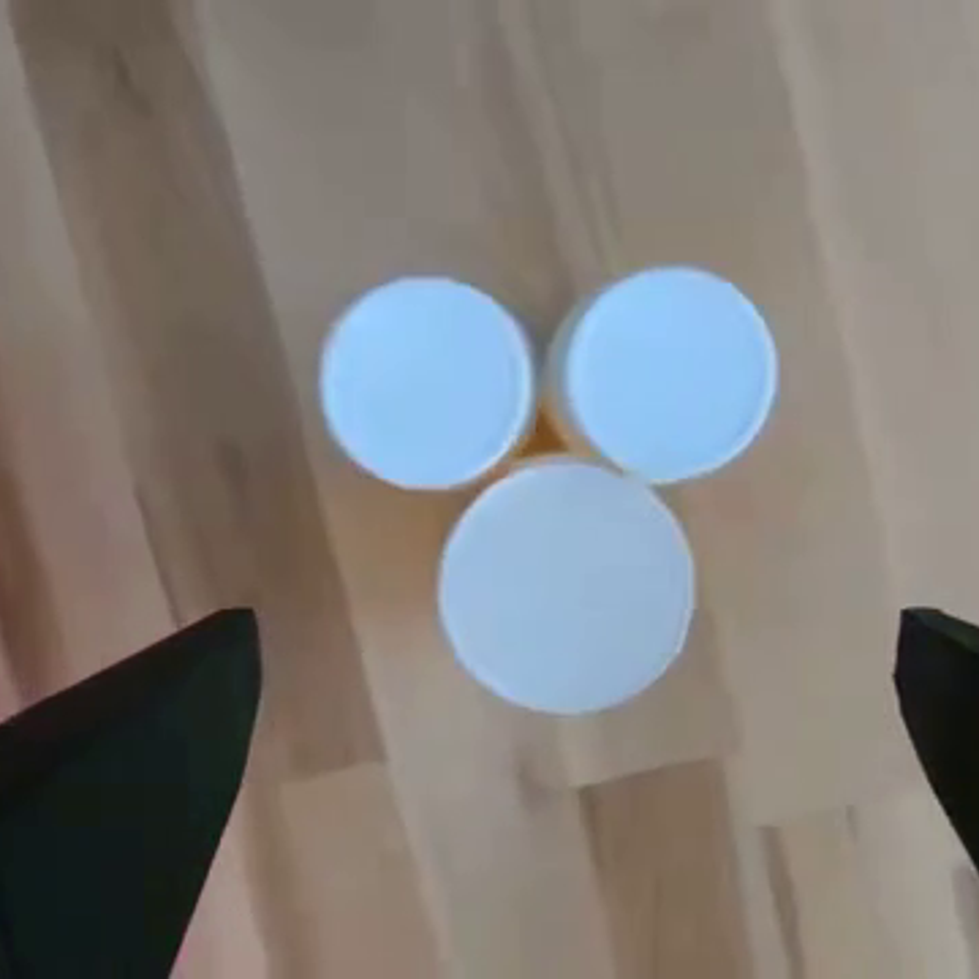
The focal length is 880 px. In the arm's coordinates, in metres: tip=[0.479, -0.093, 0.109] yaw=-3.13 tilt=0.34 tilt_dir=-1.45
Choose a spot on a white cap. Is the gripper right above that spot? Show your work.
White cap: pixel (567, 556)
Spot straight below the gripper: (576, 591)
Error right in the picture ≈ -0.002 m
Error up in the picture ≈ 0.006 m
Picture right, in the arm's axes = (cos(yaw), sin(yaw)) = (cos(-3.13), sin(-3.13)) = (-1.000, -0.012)
Picture up, in the arm's axes = (-sin(yaw), cos(yaw)) = (0.012, -1.000)
Move = error right · picture right + error up · picture up = -0.002 · (-1.000, -0.012) + 0.006 · (0.012, -1.000) = (0.002, -0.006) m
New position = tip + move = (0.479, -0.093) + (0.002, -0.006) = (0.481, -0.099) m
Distance to move = √(0.002² + (-0.006)²) = 0.006 m
Lined up (within 0.02 m)? 0.006 < 0.02, so yes
